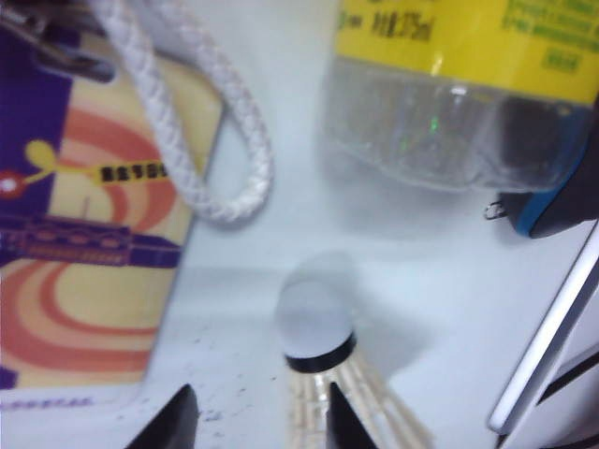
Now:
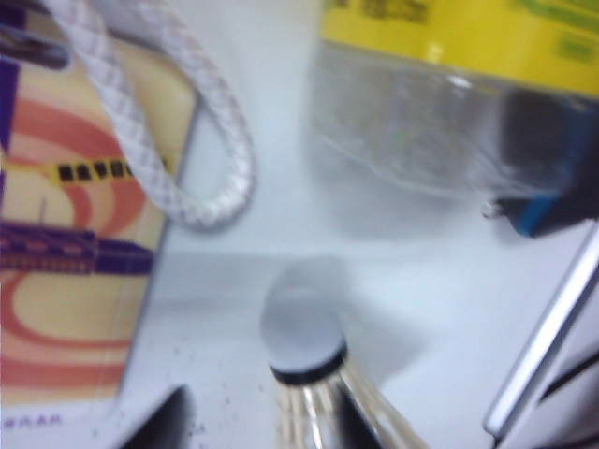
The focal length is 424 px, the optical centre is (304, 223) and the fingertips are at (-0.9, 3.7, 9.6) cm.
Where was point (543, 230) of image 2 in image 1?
[542, 230]
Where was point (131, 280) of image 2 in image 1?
[160, 272]
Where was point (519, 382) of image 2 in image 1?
[521, 380]
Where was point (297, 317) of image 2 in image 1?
[310, 310]
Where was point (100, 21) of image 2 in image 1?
[148, 42]
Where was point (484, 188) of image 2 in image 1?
[482, 186]
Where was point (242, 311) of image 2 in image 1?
[259, 303]
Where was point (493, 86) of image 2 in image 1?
[490, 95]
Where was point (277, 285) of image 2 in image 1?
[292, 279]
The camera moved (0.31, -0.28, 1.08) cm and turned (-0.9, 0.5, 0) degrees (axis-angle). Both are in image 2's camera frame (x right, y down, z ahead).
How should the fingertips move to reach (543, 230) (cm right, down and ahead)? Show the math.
In image 1: (542, 230)
Lens distortion: small
With the camera's turn undone = (542, 230) rotated by (0.9, -0.5, 0) degrees = (537, 223)
Shift in y = 223 - 230 = -7 px, too small to triangulate
Depth by eye ≈ 17.6 cm
Right of the camera = (x - centre x) × depth / focal length = (543 - 304) × 17.6 / 424 = 9.9 cm
Down from the camera = (y - centre y) × depth / focal length = (230 - 223) × 17.6 / 424 = 0.3 cm
From the fingertips = (right, down, depth) - fingertips = (9.9, 0.3, 17.6) - (-0.9, 3.7, 9.6) = (10.8, -3.4, 8.0) cm
Between the fingers? no
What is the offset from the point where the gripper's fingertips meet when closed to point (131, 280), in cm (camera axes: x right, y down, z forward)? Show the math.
In image 1: (160, 272)
Lens distortion: small
With the camera's turn undone = (160, 272) rotated by (0.9, -0.5, 0) degrees = (156, 265)
Shift in x = 156 - 131 = 25 px
Pixels from centre = 156 - 304 = -148 px
Depth = (focal length × move right - pixels from centre × move ahead) / shift = (424 × 0.31 - (-148) × 1.08) / 25 = (131.44 - (-159.84)) / 25 = 291.28 / 25 = 11.7 cm
Right of the camera = (x - centre x) × depth / focal length = (131 - 304) × 11.7 / 424 = -4.8 cm
Down from the camera = (y - centre y) × depth / focal length = (280 - 223) × 11.7 / 424 = 1.6 cm
From the fingertips = (right, down, depth) - fingertips = (-4.8, 1.6, 11.7) - (-0.9, 3.7, 9.6) = (-3.9, -2.1, 2.1) cm
Between the fingers? no
